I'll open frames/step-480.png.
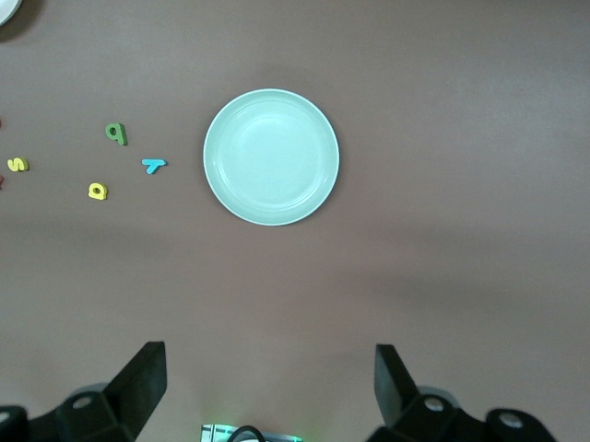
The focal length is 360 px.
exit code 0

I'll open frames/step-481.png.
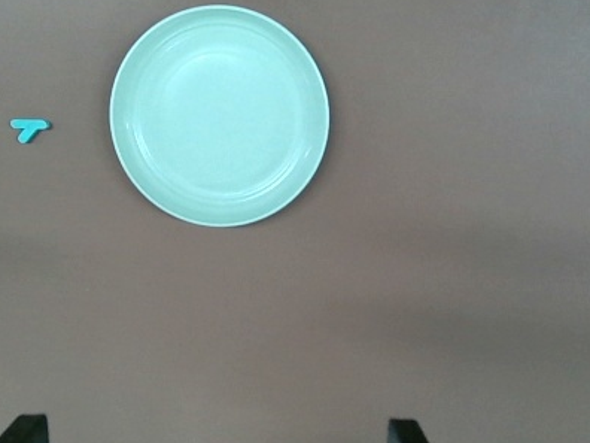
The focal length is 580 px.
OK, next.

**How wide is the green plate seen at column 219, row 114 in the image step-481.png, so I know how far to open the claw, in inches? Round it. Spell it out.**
eight inches

